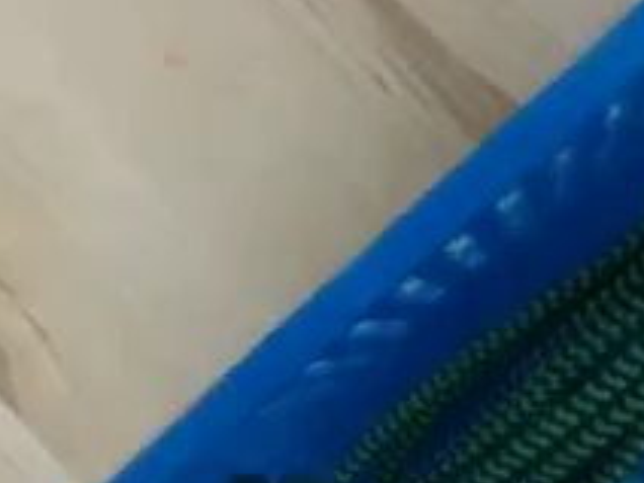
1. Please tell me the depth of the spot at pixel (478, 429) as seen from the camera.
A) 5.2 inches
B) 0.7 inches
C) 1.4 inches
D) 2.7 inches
A) 5.2 inches
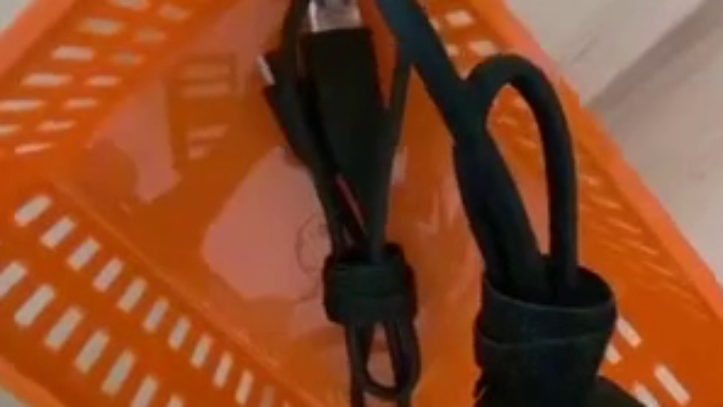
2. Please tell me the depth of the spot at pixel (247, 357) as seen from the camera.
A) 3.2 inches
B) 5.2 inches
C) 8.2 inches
C) 8.2 inches
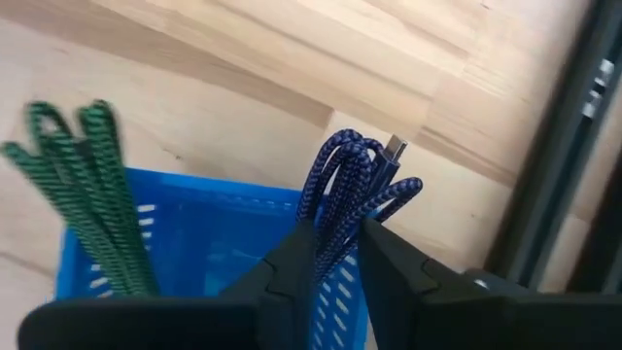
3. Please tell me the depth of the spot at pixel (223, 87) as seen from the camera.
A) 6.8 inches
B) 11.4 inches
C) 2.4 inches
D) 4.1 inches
A) 6.8 inches
